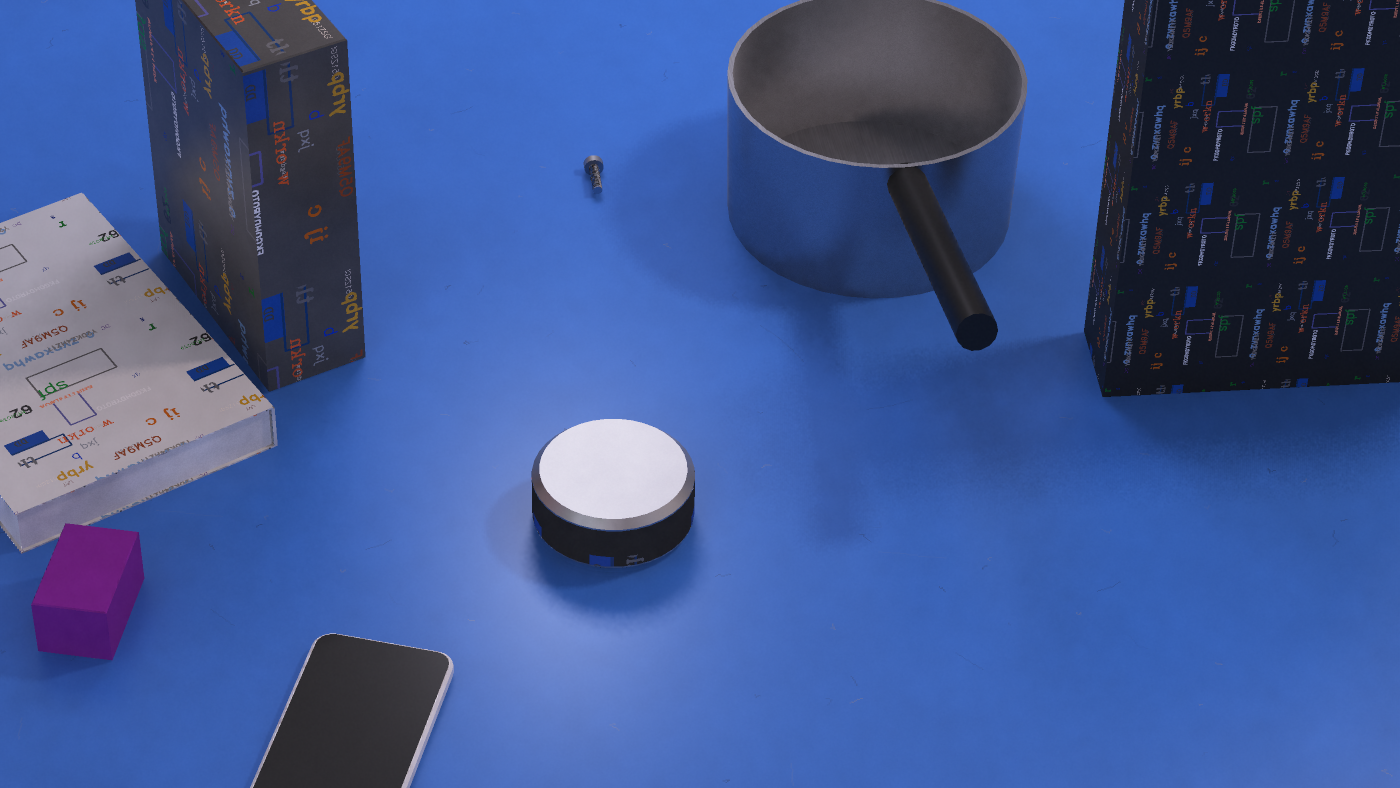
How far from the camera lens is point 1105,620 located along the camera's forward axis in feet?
5.77

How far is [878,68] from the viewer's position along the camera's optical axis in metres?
2.04

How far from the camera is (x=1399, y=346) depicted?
1.89 metres

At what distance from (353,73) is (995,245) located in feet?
1.37

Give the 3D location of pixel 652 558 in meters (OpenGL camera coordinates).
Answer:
(-0.025, -0.085, -1.778)

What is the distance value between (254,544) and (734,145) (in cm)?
37.0

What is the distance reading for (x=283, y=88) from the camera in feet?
5.76

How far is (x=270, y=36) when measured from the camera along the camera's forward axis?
5.770 ft

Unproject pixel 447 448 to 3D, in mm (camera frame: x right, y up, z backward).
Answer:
(-136, -29, -1847)

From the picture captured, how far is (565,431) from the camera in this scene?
1.81 metres

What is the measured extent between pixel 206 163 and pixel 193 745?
335 millimetres

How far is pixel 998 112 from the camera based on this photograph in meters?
2.00

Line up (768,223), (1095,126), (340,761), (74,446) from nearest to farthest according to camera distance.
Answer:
(340,761)
(74,446)
(768,223)
(1095,126)

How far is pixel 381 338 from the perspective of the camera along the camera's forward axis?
75.35 inches

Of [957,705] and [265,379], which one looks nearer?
[957,705]

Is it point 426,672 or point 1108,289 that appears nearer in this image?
point 426,672

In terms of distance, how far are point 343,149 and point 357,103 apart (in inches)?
11.04
